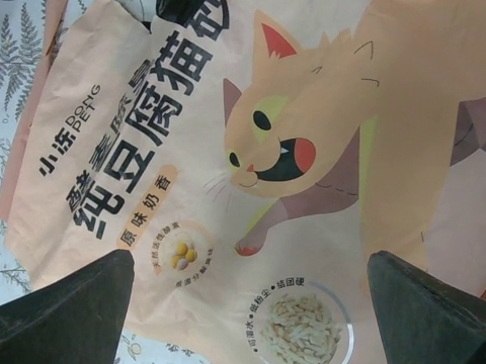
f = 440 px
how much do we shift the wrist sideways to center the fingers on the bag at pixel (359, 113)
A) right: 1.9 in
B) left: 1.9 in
A) right: 1.9 in
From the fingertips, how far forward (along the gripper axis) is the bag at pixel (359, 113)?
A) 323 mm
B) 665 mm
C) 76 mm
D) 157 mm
C) 76 mm
